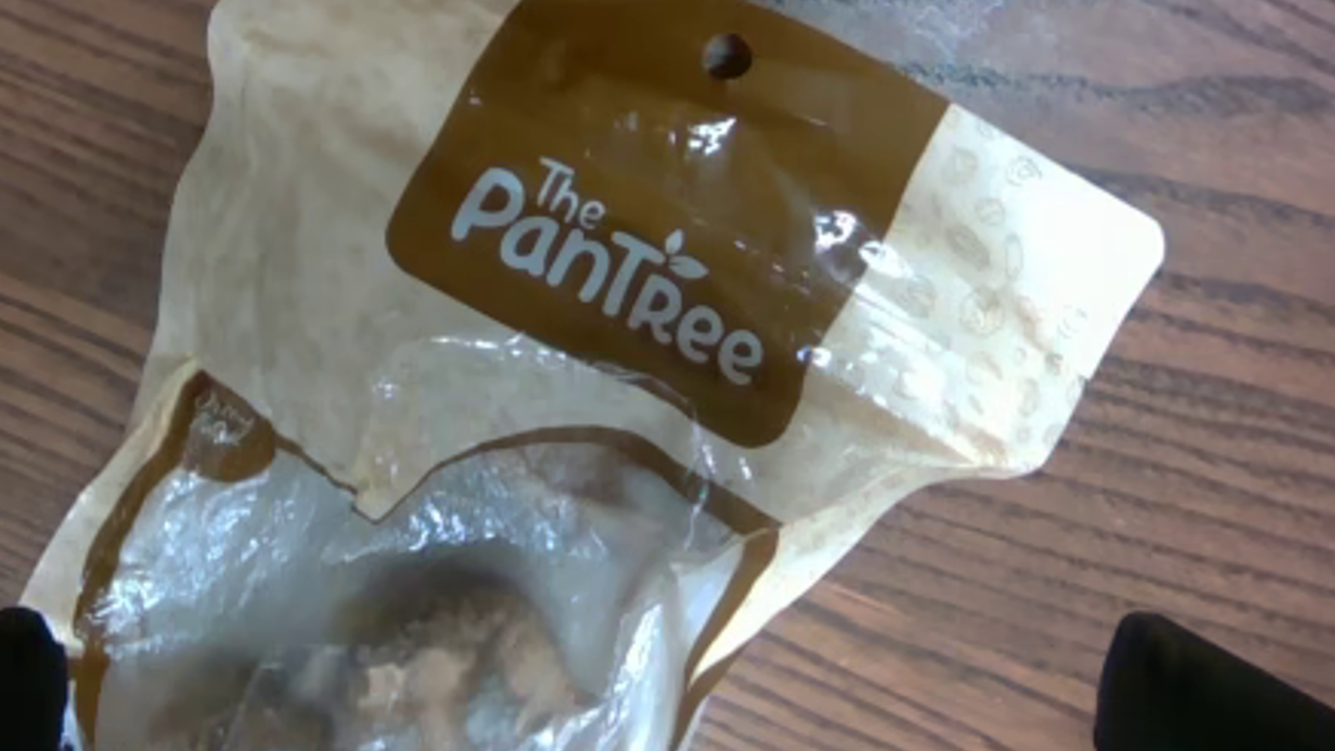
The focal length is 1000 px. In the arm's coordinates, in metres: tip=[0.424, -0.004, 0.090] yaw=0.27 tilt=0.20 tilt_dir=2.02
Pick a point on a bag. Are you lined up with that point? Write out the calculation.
Bag: pixel (630, 288)
Spot straight below the gripper: (578, 419)
Offset right in the picture ~ 0.008 m
Offset up in the picture ~ 0.022 m
Picture right, in the arm's axes = (cos(yaw), sin(yaw)) = (cos(0.27), sin(0.27)) = (0.964, 0.267)
Picture up, in the arm's axes = (-sin(yaw), cos(yaw)) = (-0.267, 0.964)
Move = offset right * picture right + offset up * picture up = 0.008 * (0.964, 0.267) + 0.022 * (-0.267, 0.964) = (0.002, 0.023) m
Target = tip + move = (0.424, -0.004) + (0.002, 0.023) = (0.426, 0.019) m
Distance to move = sqrt(0.002**2 + 0.023**2) = 0.023 m
Lined up (within 0.02 m)? 0.023 >= 0.02, so no
